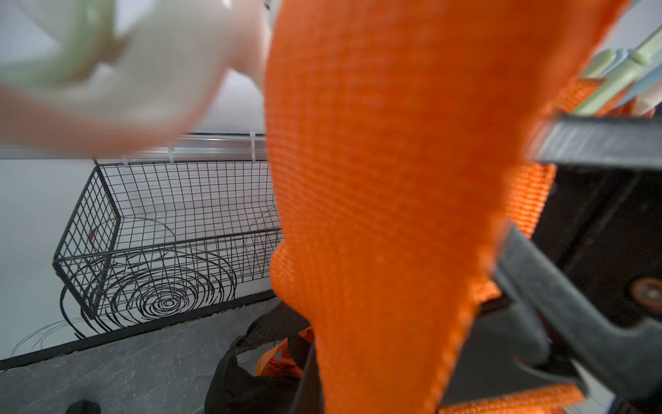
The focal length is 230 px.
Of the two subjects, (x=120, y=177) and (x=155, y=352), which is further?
(x=155, y=352)

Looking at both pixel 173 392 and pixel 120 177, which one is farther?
pixel 173 392

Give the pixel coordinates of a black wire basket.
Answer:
(161, 233)

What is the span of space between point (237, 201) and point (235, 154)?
0.12 meters

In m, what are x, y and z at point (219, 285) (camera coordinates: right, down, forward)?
(-0.273, 0.178, 0.579)

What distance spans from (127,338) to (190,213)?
0.31m

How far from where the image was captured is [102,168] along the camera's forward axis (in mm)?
291

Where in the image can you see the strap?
(376,179)

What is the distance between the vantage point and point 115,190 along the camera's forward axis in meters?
0.32

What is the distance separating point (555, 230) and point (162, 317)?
70.8 centimetres

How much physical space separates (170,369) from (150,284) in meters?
0.17

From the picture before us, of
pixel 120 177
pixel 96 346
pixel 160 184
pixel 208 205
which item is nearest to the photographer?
pixel 120 177

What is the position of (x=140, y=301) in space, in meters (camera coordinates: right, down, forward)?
(-0.411, 0.188, 0.504)

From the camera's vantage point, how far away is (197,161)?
1.123 feet

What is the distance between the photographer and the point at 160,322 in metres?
0.54

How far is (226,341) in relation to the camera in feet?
1.73

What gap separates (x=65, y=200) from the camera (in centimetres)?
33.4

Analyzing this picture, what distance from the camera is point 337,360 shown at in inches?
2.63

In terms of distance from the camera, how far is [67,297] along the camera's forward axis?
1.416 ft
